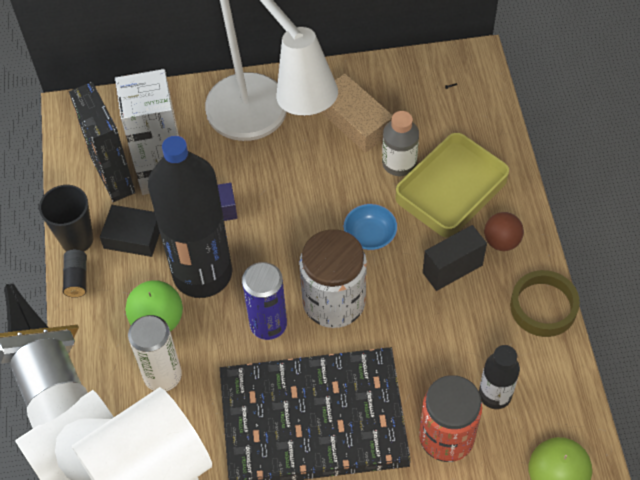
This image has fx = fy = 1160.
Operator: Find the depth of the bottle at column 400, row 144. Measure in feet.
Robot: 5.6
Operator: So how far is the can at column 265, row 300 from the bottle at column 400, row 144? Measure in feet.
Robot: 1.1
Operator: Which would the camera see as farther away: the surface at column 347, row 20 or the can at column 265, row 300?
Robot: surface at column 347, row 20
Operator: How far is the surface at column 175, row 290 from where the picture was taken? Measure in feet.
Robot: 5.3
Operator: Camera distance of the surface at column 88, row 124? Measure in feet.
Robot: 5.3
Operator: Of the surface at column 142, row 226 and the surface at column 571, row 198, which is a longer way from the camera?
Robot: surface at column 571, row 198
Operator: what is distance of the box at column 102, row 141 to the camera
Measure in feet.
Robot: 5.3
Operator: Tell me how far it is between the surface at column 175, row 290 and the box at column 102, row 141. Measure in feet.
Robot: 0.8
